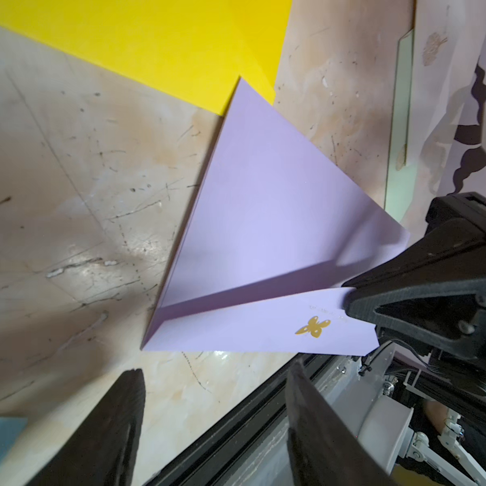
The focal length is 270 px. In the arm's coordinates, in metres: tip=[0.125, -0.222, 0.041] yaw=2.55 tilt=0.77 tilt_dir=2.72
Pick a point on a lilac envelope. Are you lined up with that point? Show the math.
Lilac envelope: pixel (285, 230)
Spot straight below the gripper: (158, 339)
Gap right in the image ≈ 0.087 m
Gap up in the image ≈ 0.026 m
Image right, in the arm's axes = (cos(yaw), sin(yaw)) = (cos(2.55), sin(2.55)) = (-0.830, 0.558)
Image up, in the arm's axes = (-sin(yaw), cos(yaw)) = (-0.558, -0.830)
Move = gap right · image right + gap up · image up = 0.087 · (-0.830, 0.558) + 0.026 · (-0.558, -0.830) = (-0.087, 0.027) m
Goal = tip + move = (0.125, -0.222) + (-0.087, 0.027) = (0.038, -0.195) m
Distance to move = √((-0.087)² + 0.027²) = 0.091 m
Lined up (within 0.02 m)? 0.091 ≥ 0.02, so no
